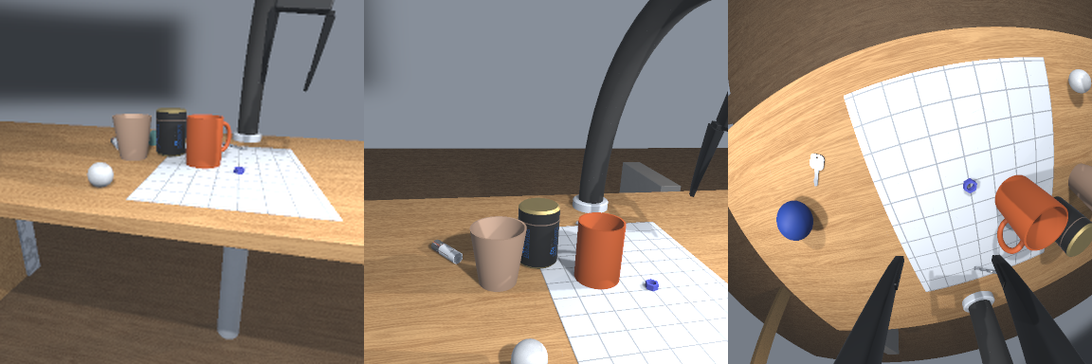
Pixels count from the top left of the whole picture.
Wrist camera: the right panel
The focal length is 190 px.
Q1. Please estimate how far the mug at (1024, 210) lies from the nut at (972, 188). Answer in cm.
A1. 9.3

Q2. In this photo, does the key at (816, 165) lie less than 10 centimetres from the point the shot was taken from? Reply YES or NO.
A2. NO

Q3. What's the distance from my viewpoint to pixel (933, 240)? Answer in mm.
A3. 329

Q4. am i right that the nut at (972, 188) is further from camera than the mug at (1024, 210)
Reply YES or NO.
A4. YES

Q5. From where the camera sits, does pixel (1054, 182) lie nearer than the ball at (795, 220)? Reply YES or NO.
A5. NO

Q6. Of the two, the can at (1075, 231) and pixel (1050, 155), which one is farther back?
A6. pixel (1050, 155)

